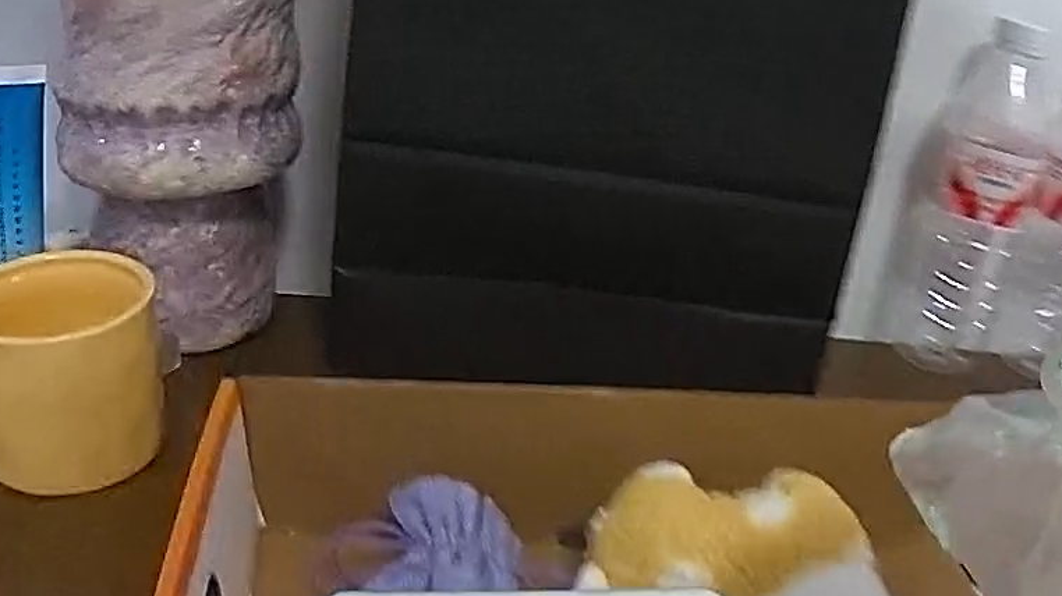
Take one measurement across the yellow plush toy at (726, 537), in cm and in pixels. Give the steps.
Physical size ≈ 10.2 cm
Opposite edges: (589, 529), (868, 546)
Size in the image = sqrt((868 - 589)^2 + (546 - 529)^2) = 280 px
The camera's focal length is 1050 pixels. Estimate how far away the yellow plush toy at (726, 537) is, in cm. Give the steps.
Depth = focal length * physical size / size in the image = 1050 * 10.2 / 280 = 38.2 cm
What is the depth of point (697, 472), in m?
0.43
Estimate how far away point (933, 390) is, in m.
0.62
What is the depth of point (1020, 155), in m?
0.58
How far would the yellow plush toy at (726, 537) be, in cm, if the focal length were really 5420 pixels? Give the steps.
Depth = focal length * physical size / size in the image = 5420 * 10.2 / 280 = 197.4 cm
